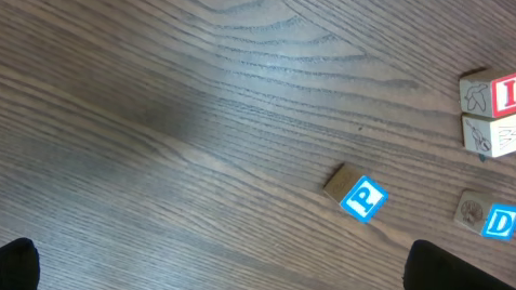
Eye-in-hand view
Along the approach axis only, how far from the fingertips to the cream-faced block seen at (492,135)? 17.6 centimetres
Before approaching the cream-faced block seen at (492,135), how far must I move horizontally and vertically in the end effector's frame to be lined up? Right by 21.7 centimetres, then down by 4.8 centimetres
